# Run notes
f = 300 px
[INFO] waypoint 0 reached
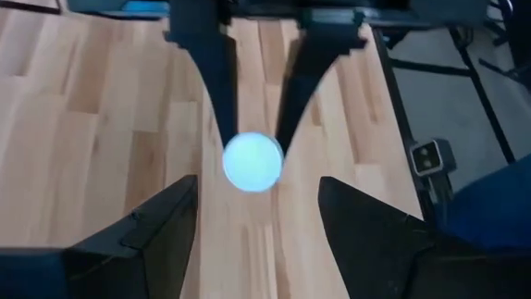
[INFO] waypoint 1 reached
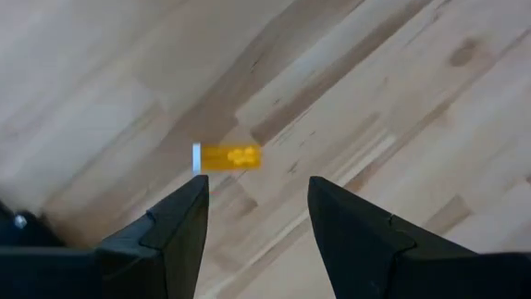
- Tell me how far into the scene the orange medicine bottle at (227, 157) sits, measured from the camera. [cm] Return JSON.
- {"result_cm": 29.4}
